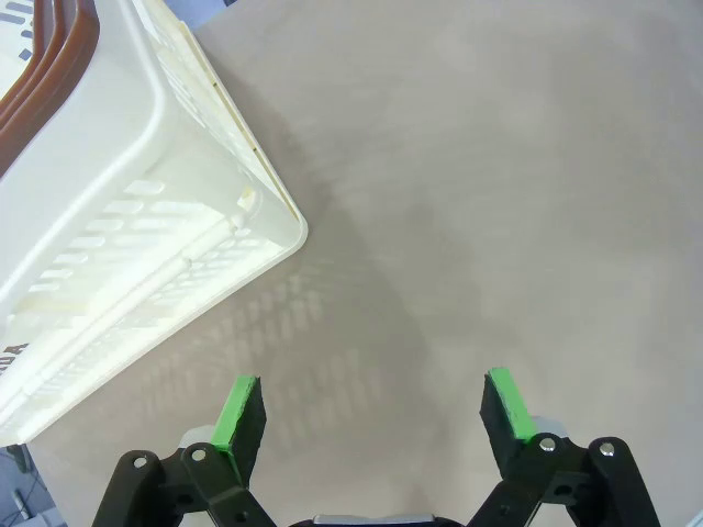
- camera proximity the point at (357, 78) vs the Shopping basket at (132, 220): Shopping basket at (132, 220)
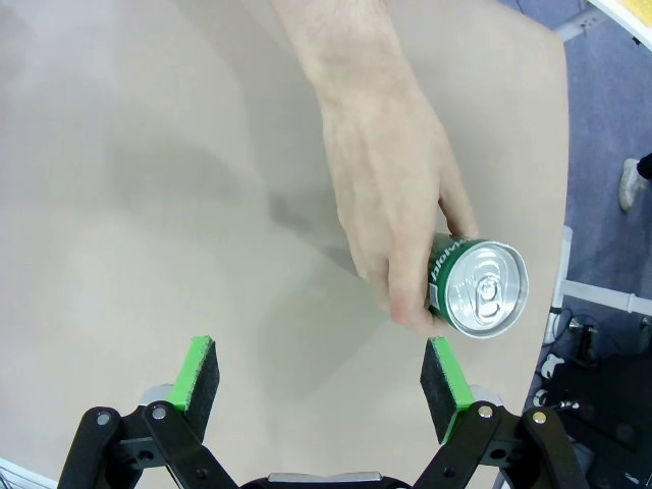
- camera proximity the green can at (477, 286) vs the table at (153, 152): green can
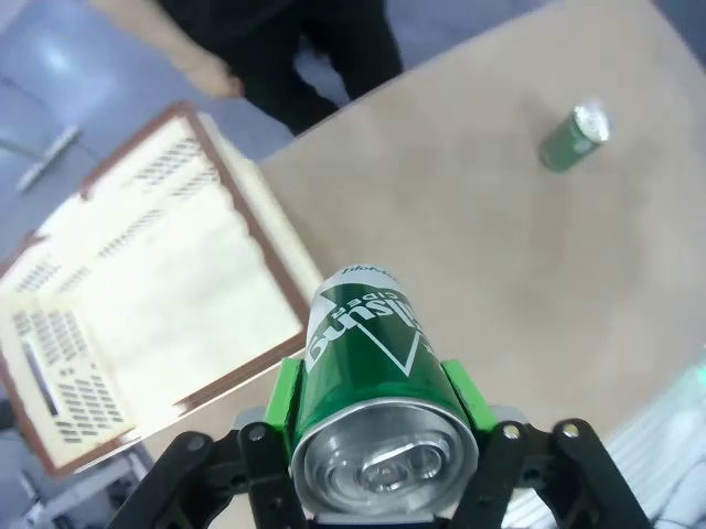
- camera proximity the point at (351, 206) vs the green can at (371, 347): green can at (371, 347)
